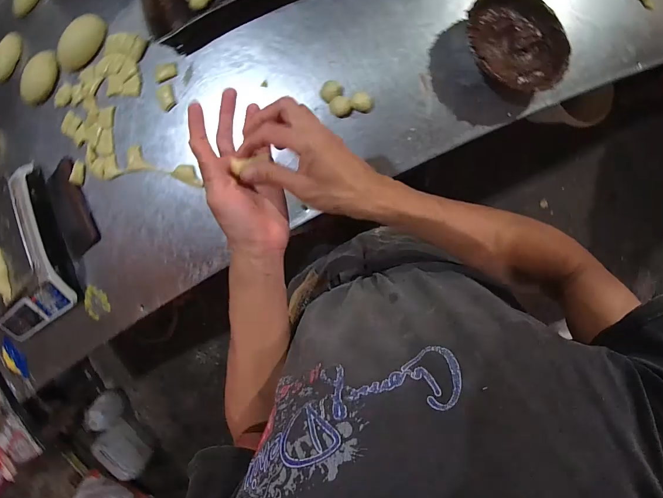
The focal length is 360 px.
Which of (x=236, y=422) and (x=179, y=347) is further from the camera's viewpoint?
(x=179, y=347)

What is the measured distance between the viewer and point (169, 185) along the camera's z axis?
2.029ft

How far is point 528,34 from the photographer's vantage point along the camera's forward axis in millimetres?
474

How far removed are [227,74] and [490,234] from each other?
20.52 inches

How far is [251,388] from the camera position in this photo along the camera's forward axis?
0.375m

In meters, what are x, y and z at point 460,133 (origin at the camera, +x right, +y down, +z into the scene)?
(0.219, -0.203, 0.575)

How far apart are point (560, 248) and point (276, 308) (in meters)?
0.297

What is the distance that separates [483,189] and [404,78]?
3.098 ft

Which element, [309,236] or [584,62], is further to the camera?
[309,236]

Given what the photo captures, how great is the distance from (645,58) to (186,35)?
3.379 feet

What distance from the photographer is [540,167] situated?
1.309 meters

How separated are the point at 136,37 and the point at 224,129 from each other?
0.460 metres

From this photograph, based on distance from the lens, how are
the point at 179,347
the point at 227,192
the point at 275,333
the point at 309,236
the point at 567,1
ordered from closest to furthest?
1. the point at 227,192
2. the point at 275,333
3. the point at 567,1
4. the point at 309,236
5. the point at 179,347

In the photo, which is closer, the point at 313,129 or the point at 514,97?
the point at 313,129

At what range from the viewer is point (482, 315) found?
0.864 ft

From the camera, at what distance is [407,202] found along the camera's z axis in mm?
327

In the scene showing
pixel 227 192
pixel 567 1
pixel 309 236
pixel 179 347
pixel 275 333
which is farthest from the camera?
pixel 179 347

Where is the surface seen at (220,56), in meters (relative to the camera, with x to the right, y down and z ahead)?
(-0.217, -0.347, 0.574)

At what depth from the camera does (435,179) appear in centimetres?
132.7

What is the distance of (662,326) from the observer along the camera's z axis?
6.55 inches

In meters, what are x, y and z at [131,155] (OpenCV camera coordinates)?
(-0.398, -0.176, 0.610)

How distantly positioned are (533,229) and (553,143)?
1281 millimetres

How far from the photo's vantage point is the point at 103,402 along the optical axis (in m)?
1.437
